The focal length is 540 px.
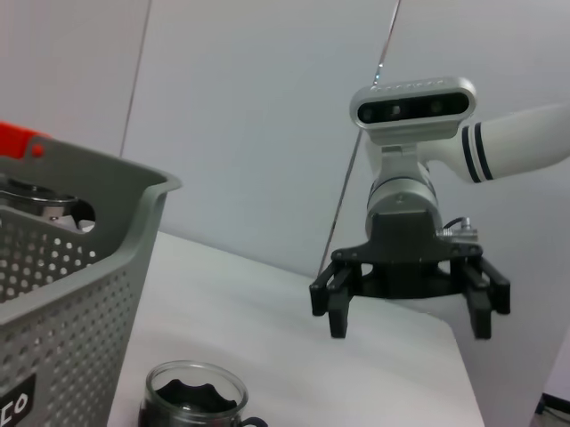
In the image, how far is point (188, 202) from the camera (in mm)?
937

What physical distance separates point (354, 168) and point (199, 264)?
11.50 inches

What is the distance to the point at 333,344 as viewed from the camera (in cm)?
66.0

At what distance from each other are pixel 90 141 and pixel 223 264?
12.83 inches

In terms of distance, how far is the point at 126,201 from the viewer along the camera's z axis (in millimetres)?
389

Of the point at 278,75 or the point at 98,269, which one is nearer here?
the point at 98,269

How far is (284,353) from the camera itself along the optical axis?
0.601 meters

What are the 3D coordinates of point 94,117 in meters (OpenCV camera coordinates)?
(-0.315, -0.170, 0.931)

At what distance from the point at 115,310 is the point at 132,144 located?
662 mm

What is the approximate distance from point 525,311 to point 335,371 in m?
0.426

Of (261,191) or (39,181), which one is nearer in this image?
(39,181)

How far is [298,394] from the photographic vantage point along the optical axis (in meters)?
0.524

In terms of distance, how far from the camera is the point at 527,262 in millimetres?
854

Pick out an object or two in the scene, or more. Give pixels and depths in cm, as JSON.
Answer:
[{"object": "teacup", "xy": [192, 399], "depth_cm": 42.5}]

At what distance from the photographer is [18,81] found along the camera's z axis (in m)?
0.947

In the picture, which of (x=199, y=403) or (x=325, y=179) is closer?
(x=199, y=403)

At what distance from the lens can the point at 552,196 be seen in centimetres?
83.4

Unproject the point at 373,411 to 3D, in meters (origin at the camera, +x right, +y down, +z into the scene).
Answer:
(0.091, 0.189, 0.530)
